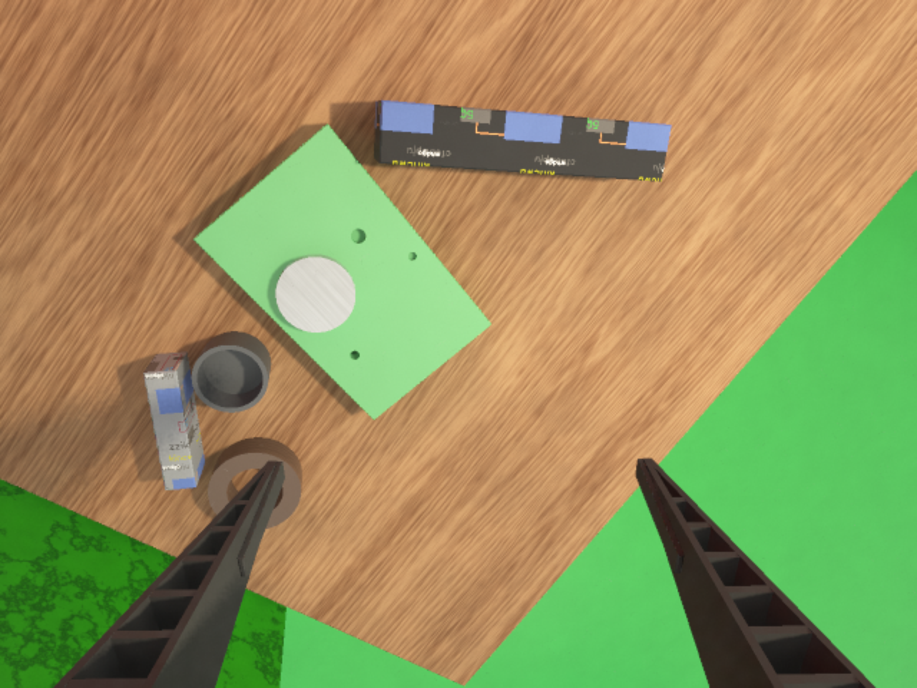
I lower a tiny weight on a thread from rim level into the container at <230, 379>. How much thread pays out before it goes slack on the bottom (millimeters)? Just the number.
18
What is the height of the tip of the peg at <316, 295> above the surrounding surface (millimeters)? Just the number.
8
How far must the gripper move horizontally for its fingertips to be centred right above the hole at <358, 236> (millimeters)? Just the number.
35
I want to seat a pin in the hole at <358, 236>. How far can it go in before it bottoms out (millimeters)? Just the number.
5
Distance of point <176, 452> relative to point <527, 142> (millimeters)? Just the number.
248
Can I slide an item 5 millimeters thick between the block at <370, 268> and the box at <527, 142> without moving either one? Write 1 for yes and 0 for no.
1
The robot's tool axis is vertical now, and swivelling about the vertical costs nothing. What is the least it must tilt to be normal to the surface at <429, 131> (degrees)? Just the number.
0
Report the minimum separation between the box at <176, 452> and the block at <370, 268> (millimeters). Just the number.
53
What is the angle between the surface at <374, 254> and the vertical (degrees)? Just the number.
90
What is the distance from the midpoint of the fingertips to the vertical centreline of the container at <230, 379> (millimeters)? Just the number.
101
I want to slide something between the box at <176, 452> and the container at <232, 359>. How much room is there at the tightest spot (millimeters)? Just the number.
6
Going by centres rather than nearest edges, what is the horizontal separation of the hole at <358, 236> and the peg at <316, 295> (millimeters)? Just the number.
38
